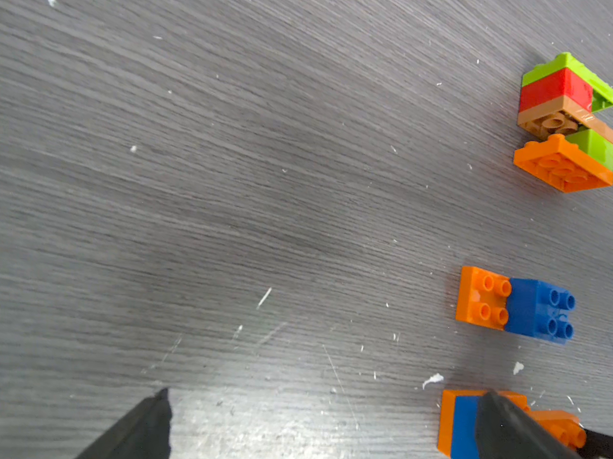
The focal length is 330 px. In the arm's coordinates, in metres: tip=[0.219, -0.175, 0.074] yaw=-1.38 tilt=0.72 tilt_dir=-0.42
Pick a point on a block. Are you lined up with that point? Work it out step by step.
Block: pixel (485, 286)
Spot straight below the gripper: (257, 363)
Gap right in the image ≈ 0.135 m
Gap up in the image ≈ 0.029 m
Image right, in the arm's axes = (cos(yaw), sin(yaw)) = (cos(-1.38), sin(-1.38)) = (0.190, -0.982)
Image up, in the arm's axes = (-sin(yaw), cos(yaw)) = (0.982, 0.190)
Move = gap right × image right + gap up × image up = 0.135 × (0.190, -0.982) + 0.029 × (0.982, 0.190) = (0.054, -0.127) m
New position = tip + move = (0.219, -0.175) + (0.054, -0.127) = (0.273, -0.302) m
Distance to move = √(0.054² + (-0.127)²) = 0.138 m
Lined up (within 0.02 m)? 0.138 ≥ 0.02, so no
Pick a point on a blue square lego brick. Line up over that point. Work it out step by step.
Blue square lego brick: pixel (542, 305)
Spot straight below the gripper: (257, 363)
Gap right in the image ≈ 0.161 m
Gap up in the image ≈ 0.019 m
Image right, in the arm's axes = (cos(yaw), sin(yaw)) = (cos(-1.38), sin(-1.38)) = (0.190, -0.982)
Image up, in the arm's axes = (-sin(yaw), cos(yaw)) = (0.982, 0.190)
Move = gap right × image right + gap up × image up = 0.161 × (0.190, -0.982) + 0.019 × (0.982, 0.190) = (0.049, -0.154) m
New position = tip + move = (0.219, -0.175) + (0.049, -0.154) = (0.268, -0.329) m
Distance to move = √(0.049² + (-0.154)²) = 0.162 m
Lined up before moving (within 0.02 m)? 0.162 ≥ 0.02, so no
